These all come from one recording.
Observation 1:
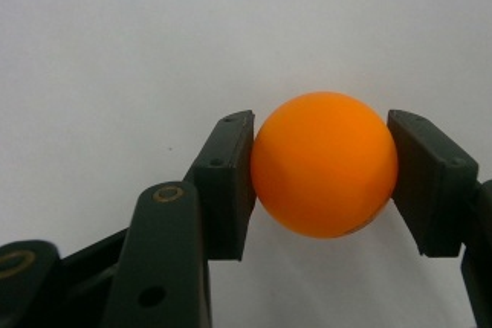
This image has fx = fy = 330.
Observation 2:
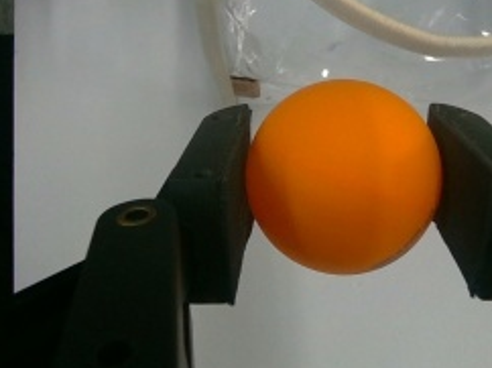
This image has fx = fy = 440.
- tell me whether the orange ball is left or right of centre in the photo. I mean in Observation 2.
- Right
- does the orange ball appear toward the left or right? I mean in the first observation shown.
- Right
